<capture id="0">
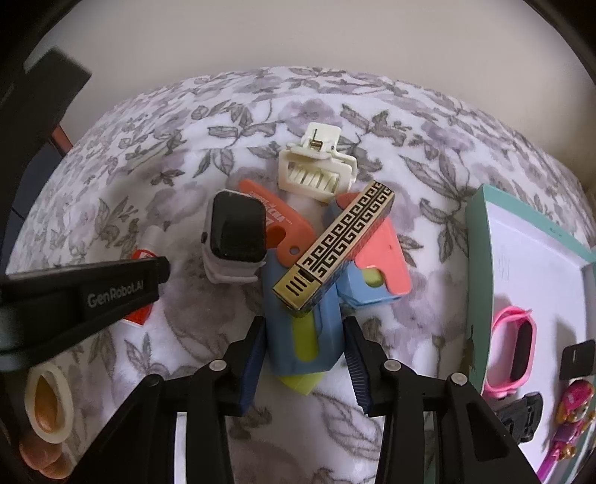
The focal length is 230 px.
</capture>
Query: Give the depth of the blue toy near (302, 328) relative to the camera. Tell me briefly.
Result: Around 10.8 cm.
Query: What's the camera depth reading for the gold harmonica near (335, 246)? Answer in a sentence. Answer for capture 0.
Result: That's 10.2 cm.
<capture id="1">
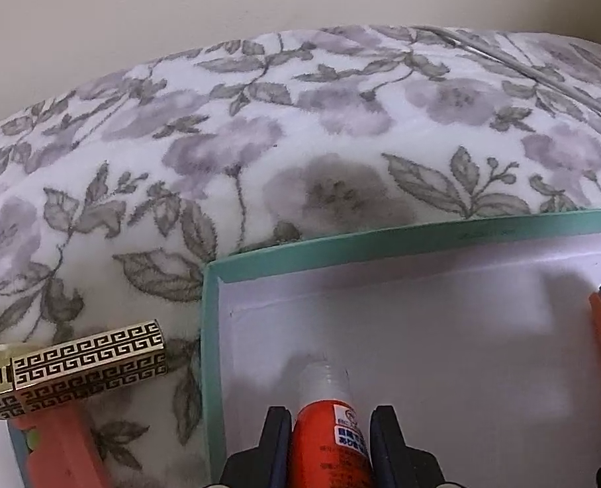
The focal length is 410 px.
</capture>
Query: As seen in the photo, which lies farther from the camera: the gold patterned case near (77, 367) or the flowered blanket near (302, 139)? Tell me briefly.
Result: The flowered blanket, I'd say.
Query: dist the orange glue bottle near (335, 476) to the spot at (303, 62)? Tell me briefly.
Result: Somewhere around 28.3 cm.
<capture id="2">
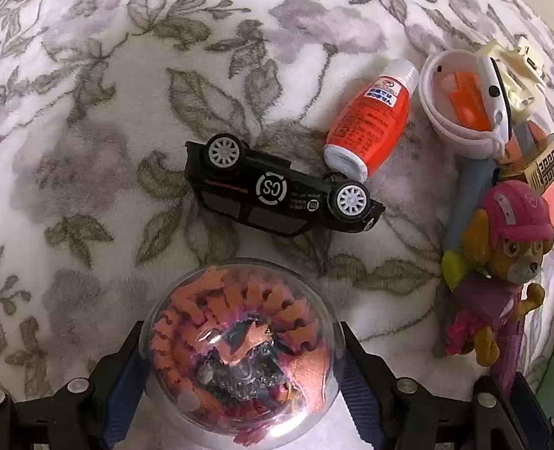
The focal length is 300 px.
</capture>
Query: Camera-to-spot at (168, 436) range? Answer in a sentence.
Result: I'd say 17.8 cm.
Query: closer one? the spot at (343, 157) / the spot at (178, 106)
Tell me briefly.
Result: The spot at (343, 157).
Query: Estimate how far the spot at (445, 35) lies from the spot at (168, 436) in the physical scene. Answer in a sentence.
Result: They're about 48.5 cm apart.
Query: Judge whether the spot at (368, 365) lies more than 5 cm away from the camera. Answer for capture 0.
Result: yes
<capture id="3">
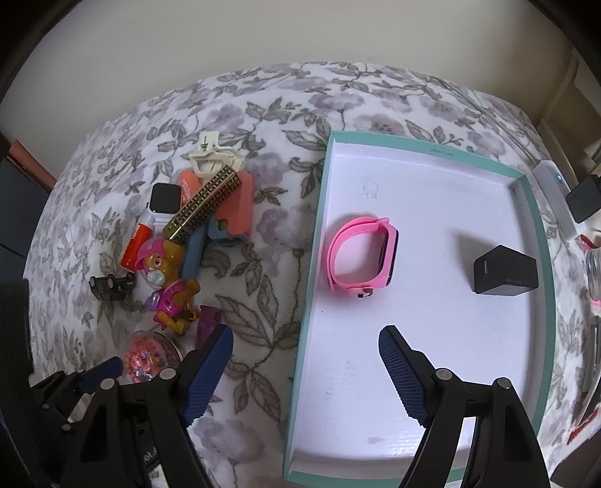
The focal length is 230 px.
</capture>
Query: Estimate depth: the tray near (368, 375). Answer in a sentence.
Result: The depth is 15.2 cm.
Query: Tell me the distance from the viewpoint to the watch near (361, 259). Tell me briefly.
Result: Around 18.0 cm.
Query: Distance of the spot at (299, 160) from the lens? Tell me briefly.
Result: Roughly 22.3 cm.
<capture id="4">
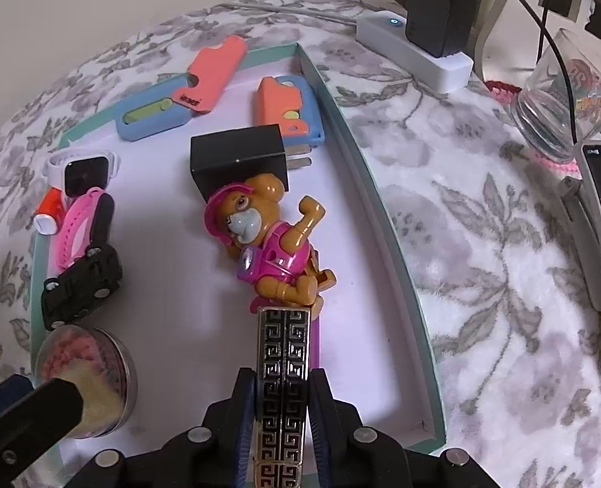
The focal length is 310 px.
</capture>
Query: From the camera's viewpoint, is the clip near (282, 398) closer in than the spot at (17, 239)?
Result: yes
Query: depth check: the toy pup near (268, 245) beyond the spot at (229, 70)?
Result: no
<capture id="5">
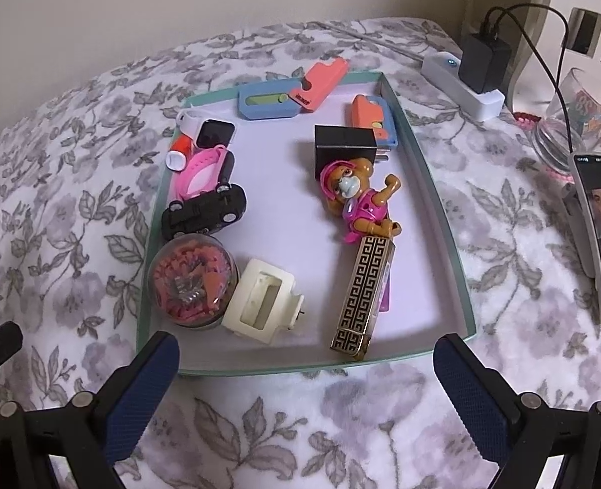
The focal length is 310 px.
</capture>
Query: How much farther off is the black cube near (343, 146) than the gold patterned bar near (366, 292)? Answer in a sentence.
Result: The gap is 4.3 cm.
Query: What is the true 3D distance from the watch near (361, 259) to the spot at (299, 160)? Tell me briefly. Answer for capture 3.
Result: Roughly 12.4 cm.
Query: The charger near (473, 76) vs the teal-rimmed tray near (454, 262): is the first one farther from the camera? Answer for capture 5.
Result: yes
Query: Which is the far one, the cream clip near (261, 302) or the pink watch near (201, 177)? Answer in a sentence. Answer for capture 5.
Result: The pink watch is farther.
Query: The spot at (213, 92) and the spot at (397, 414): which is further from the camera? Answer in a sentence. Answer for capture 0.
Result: The spot at (213, 92) lies farther out.
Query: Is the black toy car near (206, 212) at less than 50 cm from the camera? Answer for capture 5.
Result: yes
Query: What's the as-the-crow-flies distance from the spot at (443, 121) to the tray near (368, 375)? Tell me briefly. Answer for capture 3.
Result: Somewhere around 31.5 cm.
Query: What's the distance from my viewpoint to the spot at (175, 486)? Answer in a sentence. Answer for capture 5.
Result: It's 16.1 cm away.
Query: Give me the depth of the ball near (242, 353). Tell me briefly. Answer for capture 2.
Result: Somewhere near 8.9 cm.
